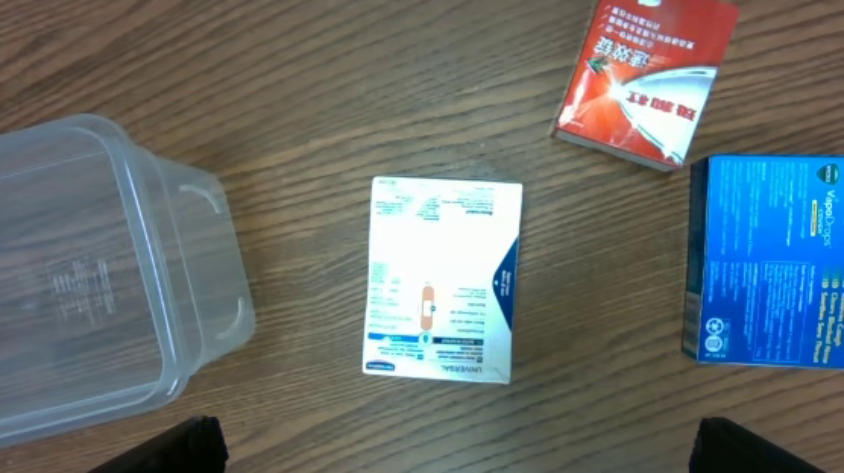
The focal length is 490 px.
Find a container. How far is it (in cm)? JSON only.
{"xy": [110, 288], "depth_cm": 31.9}
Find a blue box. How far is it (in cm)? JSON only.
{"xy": [781, 206], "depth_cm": 25.6}
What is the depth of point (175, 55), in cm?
30.8
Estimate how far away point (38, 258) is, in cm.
32.3
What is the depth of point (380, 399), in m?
0.309
